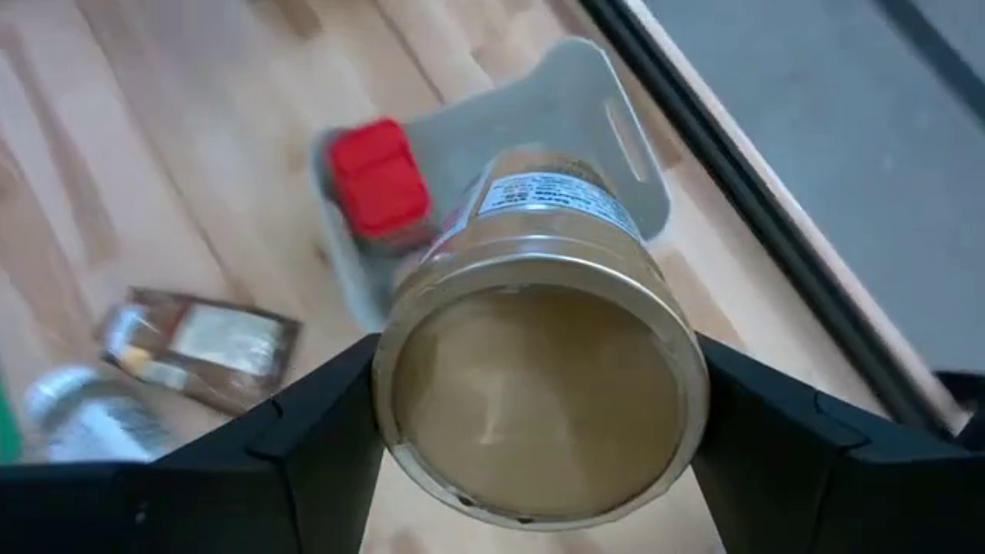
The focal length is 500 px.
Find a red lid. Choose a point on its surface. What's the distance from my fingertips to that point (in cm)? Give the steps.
Where the fingertips would meet: pixel (538, 358), depth ≈ 10.9 cm
Red lid: pixel (377, 176), depth ≈ 29.3 cm
Forward = object depth − fingertip depth = 29.3 − 10.9 = 18.4 cm
Right of the fingertips ≈ -7.6 cm
Down from the fingertips ≈ -7.5 cm
Total distance = √(forward² + right² + down²) = √(18.4² + (-7.6)² + (-7.5)²) = 21.3 cm
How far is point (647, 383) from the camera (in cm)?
8.4
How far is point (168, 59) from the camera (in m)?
0.408
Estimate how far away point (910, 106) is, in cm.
121.1
